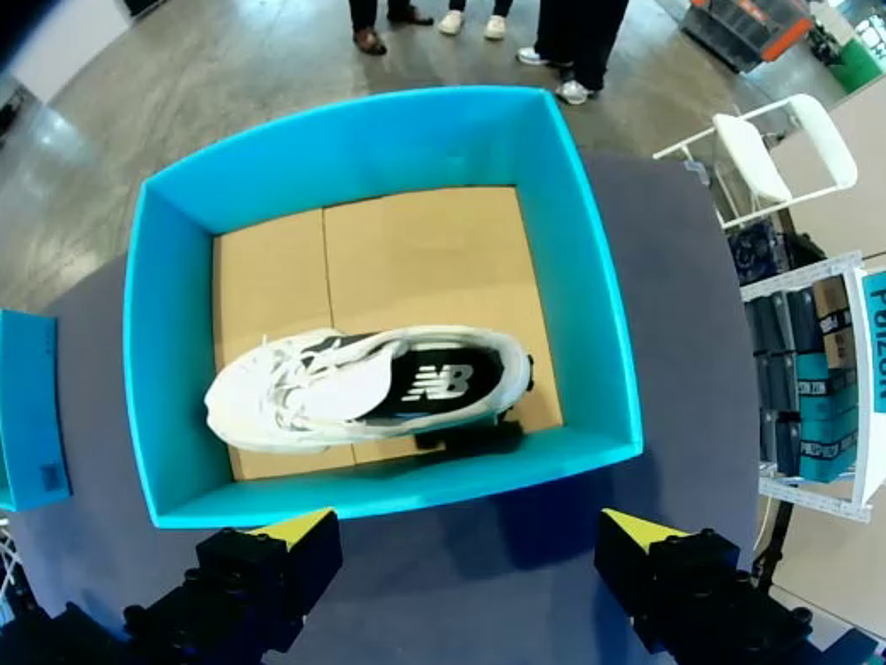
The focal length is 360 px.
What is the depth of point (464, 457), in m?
0.29
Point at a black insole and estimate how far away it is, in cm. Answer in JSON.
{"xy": [437, 382], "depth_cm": 29.6}
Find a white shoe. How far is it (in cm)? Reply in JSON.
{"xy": [569, 92], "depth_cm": 114.9}
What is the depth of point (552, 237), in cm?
29.2
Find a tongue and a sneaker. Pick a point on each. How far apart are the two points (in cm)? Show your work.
Tongue: pixel (353, 387), depth ~ 22.6 cm
Sneaker: pixel (316, 391), depth ~ 23.9 cm
Difference across the image ~ 3.3 cm
Depth difference = 23.9 - 22.6 = 1.3 cm
Straight-line distance = sqrt(difference across the image**2 + depth difference**2) = sqrt(3.3**2 + 1.3**2) = 3.5 cm
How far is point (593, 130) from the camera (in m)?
1.22
